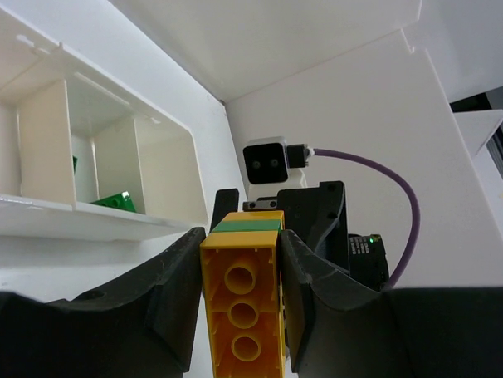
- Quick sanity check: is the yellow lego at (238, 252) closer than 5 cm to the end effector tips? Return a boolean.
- True
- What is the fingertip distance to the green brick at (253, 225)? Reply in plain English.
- The green brick at (253, 225) lies roughly 0.006 m from the fingertips.
